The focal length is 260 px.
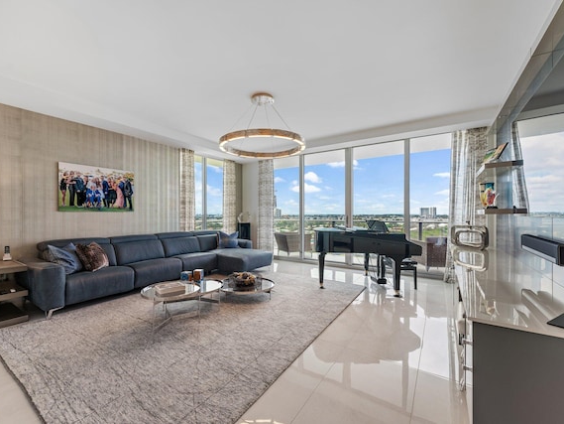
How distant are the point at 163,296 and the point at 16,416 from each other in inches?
51.6

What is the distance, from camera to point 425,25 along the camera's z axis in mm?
2323

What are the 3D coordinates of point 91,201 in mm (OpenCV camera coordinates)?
(-3242, -186, 4339)

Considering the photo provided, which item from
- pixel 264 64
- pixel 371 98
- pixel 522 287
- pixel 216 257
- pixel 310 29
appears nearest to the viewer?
pixel 522 287

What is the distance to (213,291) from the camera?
125 inches

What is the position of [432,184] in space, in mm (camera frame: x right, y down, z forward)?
(2878, -534, 5158)

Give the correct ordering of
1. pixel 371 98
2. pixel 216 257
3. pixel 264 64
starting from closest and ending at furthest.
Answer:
pixel 264 64 < pixel 371 98 < pixel 216 257

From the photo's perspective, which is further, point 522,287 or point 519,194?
point 519,194

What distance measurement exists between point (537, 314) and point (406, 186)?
4.44 m

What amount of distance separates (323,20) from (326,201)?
4491 millimetres

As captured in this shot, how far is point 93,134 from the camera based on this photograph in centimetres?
437

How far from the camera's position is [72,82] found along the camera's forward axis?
3158mm

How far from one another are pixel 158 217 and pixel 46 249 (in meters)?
2.08

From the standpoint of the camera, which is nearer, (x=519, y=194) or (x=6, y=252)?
(x=519, y=194)

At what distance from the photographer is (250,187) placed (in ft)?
24.8

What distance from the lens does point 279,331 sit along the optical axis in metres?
2.78

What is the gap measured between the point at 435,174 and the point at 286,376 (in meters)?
4.69

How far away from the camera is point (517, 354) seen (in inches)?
45.1

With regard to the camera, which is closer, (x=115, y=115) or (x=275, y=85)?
(x=275, y=85)

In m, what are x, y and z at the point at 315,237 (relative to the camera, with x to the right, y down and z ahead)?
(0.56, 0.44, 4.49)

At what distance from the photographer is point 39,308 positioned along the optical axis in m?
3.22

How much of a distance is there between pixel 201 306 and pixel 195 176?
12.5 ft

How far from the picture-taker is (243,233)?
722cm
